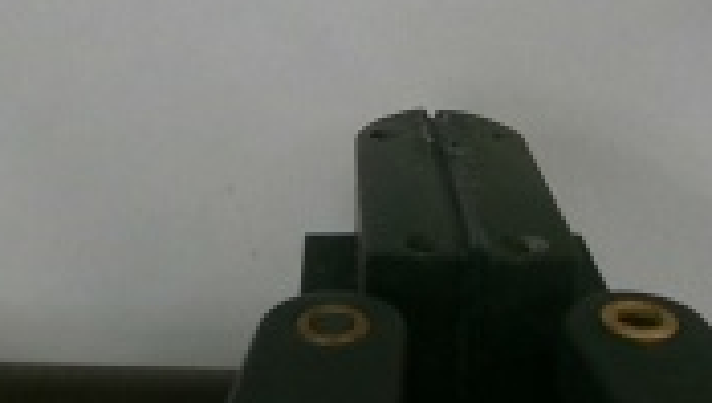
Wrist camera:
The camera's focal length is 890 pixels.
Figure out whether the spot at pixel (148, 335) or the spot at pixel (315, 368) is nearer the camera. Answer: the spot at pixel (315, 368)
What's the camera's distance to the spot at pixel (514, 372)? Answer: 77 mm
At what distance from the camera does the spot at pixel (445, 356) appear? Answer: 78 mm
